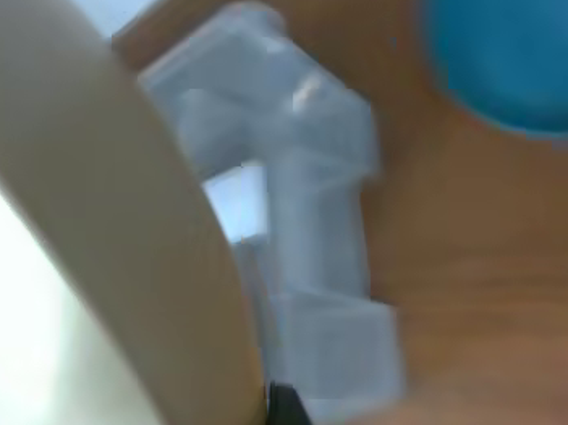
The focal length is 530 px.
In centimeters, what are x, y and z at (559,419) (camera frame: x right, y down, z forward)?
(15.8, 12.0, 31.4)

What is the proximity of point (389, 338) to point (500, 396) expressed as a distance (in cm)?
8.3

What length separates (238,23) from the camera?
359mm

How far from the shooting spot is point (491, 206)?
36.1cm

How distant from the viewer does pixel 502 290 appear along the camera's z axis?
347 mm

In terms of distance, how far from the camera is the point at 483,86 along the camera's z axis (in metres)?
0.38

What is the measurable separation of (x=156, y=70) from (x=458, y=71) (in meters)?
0.23

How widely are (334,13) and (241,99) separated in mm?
137

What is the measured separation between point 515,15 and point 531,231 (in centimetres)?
15.0

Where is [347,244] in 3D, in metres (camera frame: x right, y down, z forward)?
(0.049, 0.026, 0.421)

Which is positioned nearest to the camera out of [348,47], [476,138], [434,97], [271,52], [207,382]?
[207,382]

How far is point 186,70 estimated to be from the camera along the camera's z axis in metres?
0.39

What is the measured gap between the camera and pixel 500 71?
0.37m

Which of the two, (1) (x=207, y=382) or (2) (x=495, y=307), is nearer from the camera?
(1) (x=207, y=382)

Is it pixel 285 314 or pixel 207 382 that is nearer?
pixel 207 382

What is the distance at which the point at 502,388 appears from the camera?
1.105 ft

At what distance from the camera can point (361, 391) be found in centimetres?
38.4

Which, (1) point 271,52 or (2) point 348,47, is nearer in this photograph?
(1) point 271,52

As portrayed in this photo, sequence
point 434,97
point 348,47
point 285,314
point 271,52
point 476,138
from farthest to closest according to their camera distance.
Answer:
point 348,47
point 434,97
point 476,138
point 271,52
point 285,314

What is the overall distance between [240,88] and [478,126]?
0.17 metres

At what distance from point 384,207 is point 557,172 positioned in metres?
0.12

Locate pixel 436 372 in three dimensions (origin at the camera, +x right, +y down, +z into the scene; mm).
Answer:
(102, 109, 365)

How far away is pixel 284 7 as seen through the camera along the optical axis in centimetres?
52.8
